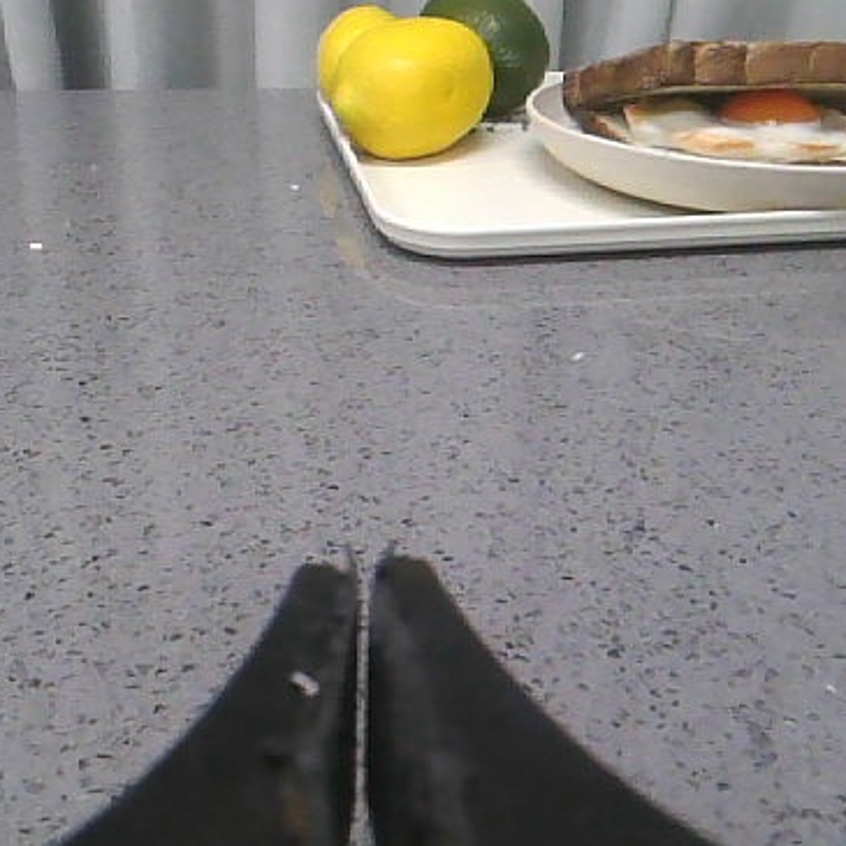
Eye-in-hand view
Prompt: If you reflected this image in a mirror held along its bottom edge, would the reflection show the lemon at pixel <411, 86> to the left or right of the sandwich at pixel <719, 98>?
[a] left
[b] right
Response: [a]

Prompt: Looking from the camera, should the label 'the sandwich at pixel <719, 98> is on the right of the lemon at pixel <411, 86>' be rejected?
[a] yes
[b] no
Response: [b]

